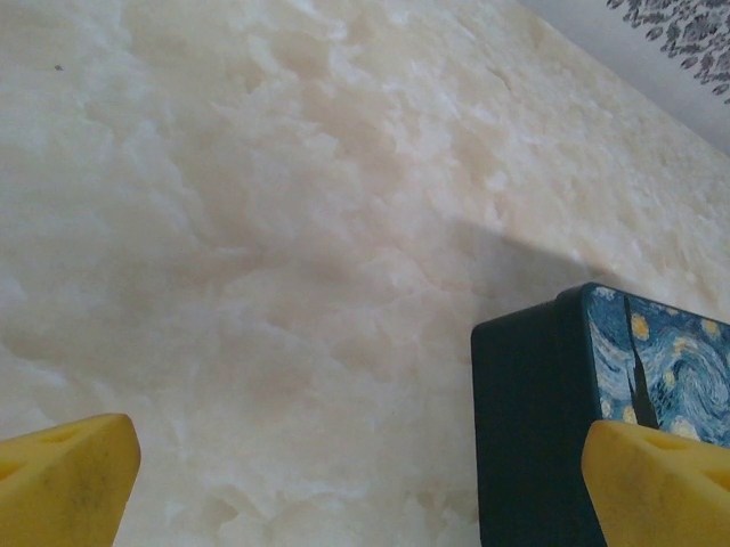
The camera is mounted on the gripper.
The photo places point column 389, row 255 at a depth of 249 millimeters.
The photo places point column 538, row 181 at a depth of 340 millimeters.
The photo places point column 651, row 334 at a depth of 214 millimeters.
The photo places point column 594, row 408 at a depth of 181 millimeters.
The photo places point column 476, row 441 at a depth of 238 millimeters.
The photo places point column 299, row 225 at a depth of 228 millimeters.
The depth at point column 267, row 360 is 199 millimeters.
